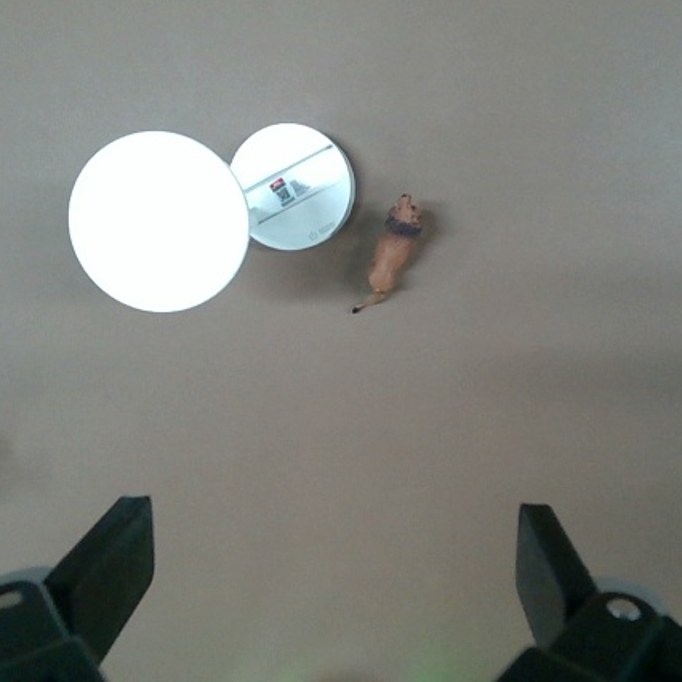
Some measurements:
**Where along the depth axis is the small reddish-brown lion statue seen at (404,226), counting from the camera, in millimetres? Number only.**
540

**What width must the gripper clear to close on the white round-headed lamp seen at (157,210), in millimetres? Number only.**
115

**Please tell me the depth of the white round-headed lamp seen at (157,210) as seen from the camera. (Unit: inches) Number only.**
15.8

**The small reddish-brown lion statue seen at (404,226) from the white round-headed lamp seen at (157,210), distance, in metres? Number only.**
0.217

